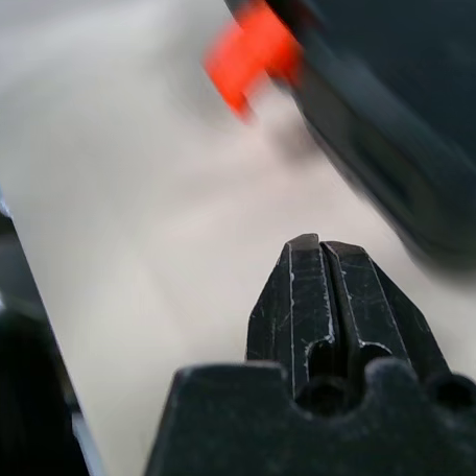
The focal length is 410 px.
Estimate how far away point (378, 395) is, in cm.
5.7
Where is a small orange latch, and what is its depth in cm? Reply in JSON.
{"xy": [259, 44], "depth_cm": 15.4}
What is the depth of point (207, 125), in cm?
20.5
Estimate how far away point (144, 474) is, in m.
0.047
